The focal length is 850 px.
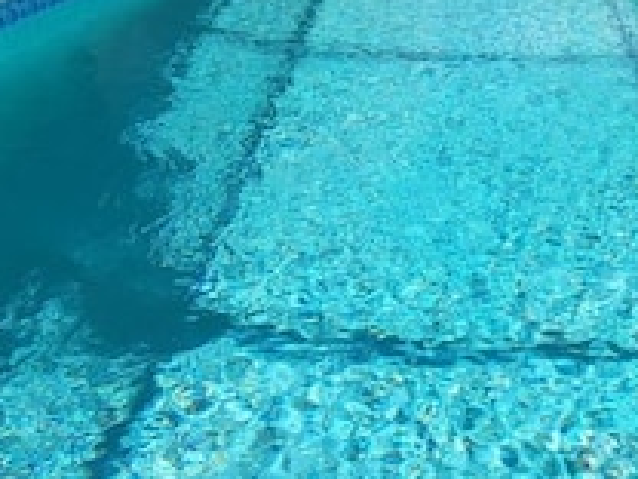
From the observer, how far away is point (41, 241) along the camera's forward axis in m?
2.88

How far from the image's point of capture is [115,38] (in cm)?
507

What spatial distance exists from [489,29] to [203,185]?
2301 mm

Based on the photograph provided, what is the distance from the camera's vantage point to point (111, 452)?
1.95 metres

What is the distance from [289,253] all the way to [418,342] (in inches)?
24.4

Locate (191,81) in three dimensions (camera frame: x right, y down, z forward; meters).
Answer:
(-0.58, -0.78, 4.28)

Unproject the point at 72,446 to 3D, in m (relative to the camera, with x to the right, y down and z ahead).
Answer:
(-0.50, 0.43, 1.98)

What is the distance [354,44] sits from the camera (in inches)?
181

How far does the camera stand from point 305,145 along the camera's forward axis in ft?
11.2

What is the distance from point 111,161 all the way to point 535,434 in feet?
7.08

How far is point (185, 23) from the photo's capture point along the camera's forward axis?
5280 mm

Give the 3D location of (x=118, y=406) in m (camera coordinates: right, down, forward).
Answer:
(-0.43, 0.37, 2.09)

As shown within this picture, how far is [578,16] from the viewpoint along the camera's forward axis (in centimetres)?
486

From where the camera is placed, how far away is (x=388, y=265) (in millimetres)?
2530

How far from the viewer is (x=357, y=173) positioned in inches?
123

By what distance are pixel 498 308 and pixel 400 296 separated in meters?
0.28

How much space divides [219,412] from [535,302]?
0.87m
